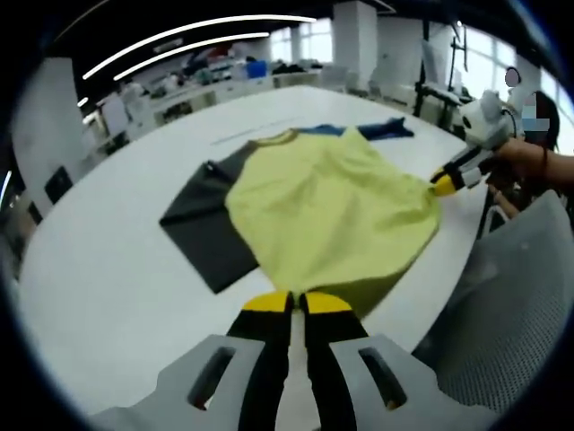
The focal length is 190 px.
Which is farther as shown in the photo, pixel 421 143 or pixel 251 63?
pixel 251 63

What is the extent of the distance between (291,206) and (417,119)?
27.23 inches

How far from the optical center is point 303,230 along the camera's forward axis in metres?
0.234

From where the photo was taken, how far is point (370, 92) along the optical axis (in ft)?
9.370

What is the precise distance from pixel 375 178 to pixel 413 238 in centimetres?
11.3

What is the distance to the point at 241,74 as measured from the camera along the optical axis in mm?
2183

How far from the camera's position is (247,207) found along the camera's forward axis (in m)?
0.265

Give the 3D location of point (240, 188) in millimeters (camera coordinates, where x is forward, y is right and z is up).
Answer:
(298, -87, 38)

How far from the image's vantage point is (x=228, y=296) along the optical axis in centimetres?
17.8

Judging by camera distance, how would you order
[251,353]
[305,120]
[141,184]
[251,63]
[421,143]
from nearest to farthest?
[251,353] < [141,184] < [421,143] < [305,120] < [251,63]

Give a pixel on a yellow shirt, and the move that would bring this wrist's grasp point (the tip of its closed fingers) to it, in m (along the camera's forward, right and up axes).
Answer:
(323,206), offset (0.135, 0.042, 0.057)

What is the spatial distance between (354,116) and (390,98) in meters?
4.511

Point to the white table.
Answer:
(117, 269)

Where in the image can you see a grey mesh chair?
(511,305)

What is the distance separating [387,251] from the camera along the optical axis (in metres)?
0.200

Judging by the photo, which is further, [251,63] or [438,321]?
[251,63]

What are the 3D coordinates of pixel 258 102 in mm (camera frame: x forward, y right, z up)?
(775, -167, 505)

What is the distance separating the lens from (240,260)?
0.688 ft

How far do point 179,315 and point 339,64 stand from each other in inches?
197.89

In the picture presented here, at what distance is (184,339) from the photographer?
0.139m
